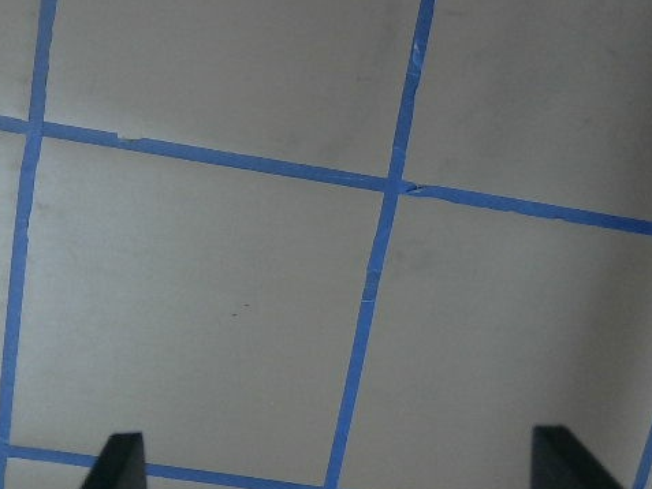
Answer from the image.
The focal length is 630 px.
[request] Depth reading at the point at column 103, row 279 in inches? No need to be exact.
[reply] about 18 inches
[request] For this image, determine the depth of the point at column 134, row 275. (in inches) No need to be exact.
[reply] about 18 inches
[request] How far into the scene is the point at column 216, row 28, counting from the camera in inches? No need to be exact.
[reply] about 16 inches
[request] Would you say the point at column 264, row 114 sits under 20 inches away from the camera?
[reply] yes
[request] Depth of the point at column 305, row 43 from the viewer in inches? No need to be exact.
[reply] about 17 inches
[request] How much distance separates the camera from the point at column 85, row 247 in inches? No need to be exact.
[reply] about 17 inches
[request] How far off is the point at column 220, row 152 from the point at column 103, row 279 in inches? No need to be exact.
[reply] about 5 inches
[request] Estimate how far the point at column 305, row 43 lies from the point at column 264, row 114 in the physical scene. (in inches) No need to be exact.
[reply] about 2 inches
